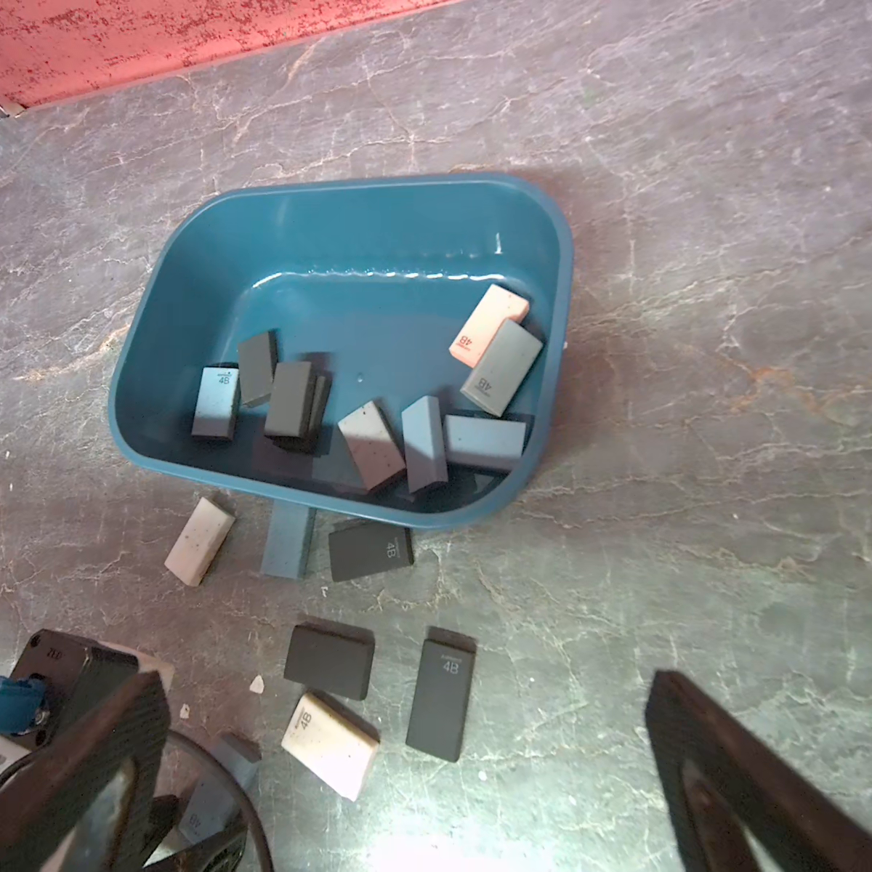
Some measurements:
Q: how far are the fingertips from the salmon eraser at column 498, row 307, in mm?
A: 221 millimeters.
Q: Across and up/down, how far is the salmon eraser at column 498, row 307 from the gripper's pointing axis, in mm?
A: Right by 51 millimeters and up by 21 millimeters.
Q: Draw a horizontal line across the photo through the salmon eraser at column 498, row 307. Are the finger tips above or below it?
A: Below.
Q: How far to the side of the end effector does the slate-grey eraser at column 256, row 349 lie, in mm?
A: Left by 101 millimeters.
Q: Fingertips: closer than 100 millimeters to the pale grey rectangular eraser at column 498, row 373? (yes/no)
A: No.
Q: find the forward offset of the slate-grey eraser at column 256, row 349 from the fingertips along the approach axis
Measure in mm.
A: 248 millimeters.
